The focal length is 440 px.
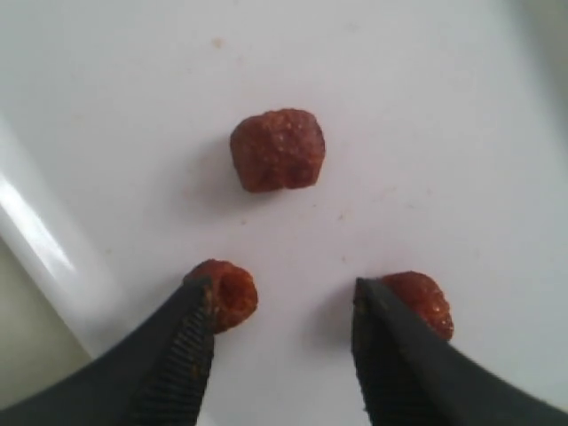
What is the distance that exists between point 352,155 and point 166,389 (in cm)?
8.8

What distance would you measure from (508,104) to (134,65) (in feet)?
0.387

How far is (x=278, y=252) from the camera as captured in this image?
0.494 ft

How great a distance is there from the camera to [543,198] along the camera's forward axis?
14.4 cm

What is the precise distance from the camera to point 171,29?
13.6cm

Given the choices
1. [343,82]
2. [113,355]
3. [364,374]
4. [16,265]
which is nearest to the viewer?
[113,355]

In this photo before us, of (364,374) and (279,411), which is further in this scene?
(279,411)

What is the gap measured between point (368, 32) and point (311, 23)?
18mm

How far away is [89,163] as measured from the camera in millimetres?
147

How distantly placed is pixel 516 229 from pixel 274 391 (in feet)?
0.338

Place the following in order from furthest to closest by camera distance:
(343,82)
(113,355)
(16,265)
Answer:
(16,265) > (343,82) > (113,355)

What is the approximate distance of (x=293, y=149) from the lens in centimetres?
11.8

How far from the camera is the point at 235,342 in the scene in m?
0.159

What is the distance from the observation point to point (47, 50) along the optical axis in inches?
5.48

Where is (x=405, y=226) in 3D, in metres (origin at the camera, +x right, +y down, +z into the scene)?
(0.041, 0.011, 0.147)

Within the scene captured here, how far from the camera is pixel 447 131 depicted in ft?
0.458

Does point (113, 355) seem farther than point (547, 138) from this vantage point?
No

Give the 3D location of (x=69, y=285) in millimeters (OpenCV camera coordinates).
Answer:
(-73, 32, 152)

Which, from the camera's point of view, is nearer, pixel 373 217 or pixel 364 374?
pixel 364 374

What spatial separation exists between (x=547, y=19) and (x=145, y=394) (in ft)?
0.474

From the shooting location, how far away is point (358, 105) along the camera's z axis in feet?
0.455

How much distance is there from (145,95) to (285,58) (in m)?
0.046

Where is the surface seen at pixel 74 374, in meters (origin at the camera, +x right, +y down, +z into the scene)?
(-0.034, 0.030, 0.072)
